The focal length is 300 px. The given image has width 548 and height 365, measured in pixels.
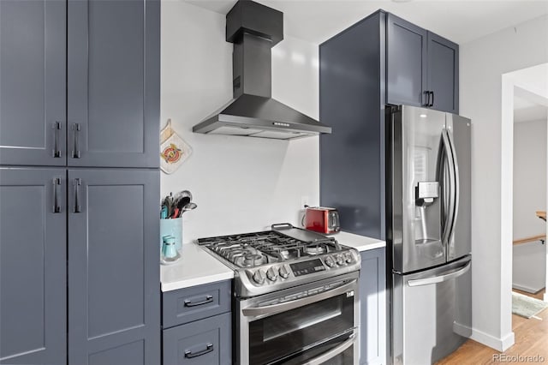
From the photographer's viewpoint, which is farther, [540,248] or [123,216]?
[540,248]

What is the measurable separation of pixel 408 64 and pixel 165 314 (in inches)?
91.2

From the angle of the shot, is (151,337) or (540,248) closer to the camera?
(151,337)

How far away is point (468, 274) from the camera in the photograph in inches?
103

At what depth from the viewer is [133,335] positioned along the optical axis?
4.37 ft

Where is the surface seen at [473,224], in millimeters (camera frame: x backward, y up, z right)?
(-2652, -370, 1740)

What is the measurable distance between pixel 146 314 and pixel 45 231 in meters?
0.54

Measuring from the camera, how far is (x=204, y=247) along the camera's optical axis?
1.99 metres

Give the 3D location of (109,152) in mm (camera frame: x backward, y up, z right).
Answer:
(-1286, 129, -698)

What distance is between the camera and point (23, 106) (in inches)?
44.8

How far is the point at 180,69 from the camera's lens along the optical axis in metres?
2.08

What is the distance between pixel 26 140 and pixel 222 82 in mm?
1362

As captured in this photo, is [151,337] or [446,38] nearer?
[151,337]

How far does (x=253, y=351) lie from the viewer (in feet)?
5.08

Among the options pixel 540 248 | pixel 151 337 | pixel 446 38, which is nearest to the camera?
pixel 151 337

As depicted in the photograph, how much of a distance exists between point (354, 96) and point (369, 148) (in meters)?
0.45

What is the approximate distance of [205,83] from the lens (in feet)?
7.16

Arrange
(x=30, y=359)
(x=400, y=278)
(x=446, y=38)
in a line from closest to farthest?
(x=30, y=359)
(x=400, y=278)
(x=446, y=38)

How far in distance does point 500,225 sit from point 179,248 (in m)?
2.50

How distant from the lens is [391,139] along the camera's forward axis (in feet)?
7.07

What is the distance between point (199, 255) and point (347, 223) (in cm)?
123

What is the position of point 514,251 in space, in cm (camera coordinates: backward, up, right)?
(-417, -95, 330)

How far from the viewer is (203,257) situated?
1779 millimetres
